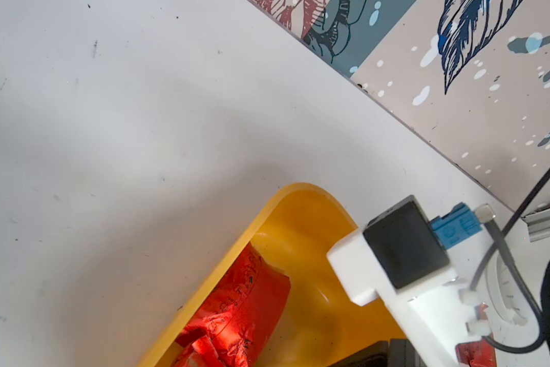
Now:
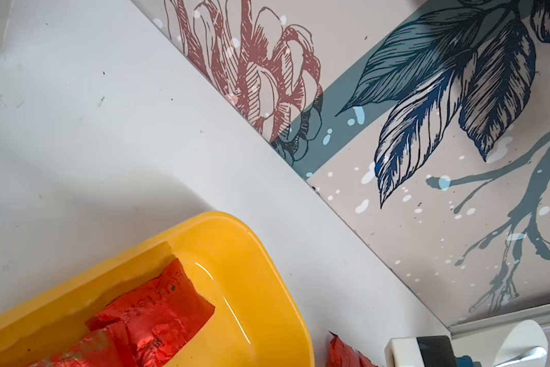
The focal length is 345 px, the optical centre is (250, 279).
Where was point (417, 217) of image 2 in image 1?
[493, 95]
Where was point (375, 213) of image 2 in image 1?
[437, 102]
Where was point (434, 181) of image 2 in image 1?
[519, 43]
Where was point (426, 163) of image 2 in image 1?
[510, 21]
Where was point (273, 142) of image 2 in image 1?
[305, 38]
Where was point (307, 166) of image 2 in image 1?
[350, 60]
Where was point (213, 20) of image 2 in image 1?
out of view
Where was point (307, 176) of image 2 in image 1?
[350, 73]
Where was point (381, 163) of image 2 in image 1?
[447, 34]
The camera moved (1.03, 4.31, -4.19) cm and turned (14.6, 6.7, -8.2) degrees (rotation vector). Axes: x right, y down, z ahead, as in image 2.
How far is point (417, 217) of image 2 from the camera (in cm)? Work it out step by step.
Match in image 1: (493, 95)
Lens distortion: small, but non-square pixels can throw off triangulation
Estimated depth ≈ 63.6 cm
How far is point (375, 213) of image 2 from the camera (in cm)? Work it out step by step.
Match in image 1: (437, 102)
Lens distortion: small, but non-square pixels can throw off triangulation
Estimated depth ≈ 63.4 cm
